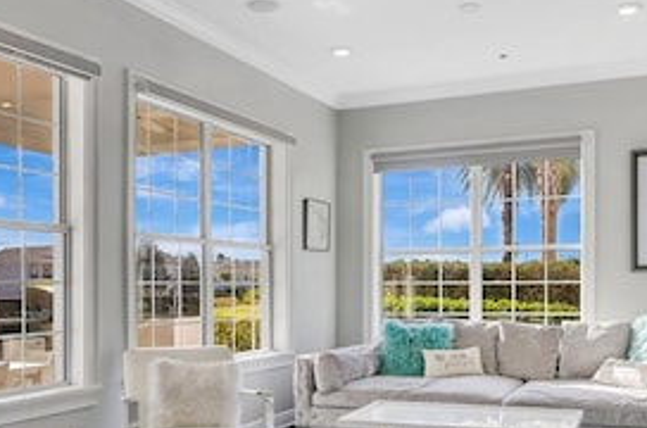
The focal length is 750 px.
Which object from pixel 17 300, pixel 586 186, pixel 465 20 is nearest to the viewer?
pixel 17 300

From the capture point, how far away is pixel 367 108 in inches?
265

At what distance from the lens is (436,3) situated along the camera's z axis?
4.58 m

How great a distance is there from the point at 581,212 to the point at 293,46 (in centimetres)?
257

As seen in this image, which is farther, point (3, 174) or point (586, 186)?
point (586, 186)

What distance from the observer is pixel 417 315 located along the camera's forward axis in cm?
648

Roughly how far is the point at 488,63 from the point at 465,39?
627 mm

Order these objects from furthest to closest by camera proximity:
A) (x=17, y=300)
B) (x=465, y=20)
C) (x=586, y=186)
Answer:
(x=586, y=186)
(x=465, y=20)
(x=17, y=300)

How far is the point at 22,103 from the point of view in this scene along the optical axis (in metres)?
3.88

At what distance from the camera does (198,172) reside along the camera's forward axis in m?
5.15

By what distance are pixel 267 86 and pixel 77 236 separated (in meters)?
2.26

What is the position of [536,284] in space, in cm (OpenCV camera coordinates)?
(176, 59, 608)

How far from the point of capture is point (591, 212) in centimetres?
582

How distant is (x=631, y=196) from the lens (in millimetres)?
5693

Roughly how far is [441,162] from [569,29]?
1703 millimetres

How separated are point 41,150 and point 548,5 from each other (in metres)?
3.02

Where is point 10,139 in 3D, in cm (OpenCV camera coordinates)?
(-153, -35, 380)

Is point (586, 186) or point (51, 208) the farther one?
point (586, 186)

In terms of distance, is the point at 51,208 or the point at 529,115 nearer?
the point at 51,208

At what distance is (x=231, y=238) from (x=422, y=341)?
1.67 meters

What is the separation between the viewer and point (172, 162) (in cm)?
491

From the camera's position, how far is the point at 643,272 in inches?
220

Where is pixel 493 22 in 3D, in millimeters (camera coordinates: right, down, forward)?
(1091, -1199, 4907)
